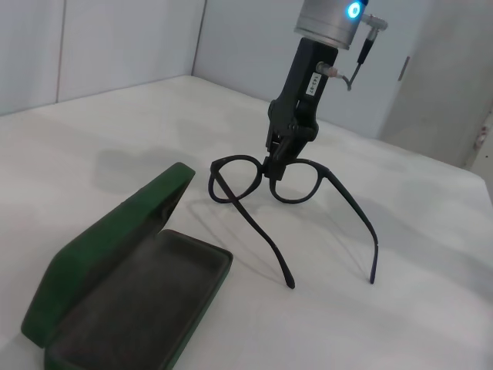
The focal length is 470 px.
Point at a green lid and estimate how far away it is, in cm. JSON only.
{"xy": [82, 264], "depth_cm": 24.2}
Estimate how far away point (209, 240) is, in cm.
42.7
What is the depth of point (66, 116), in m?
0.602
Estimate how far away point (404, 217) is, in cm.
58.1
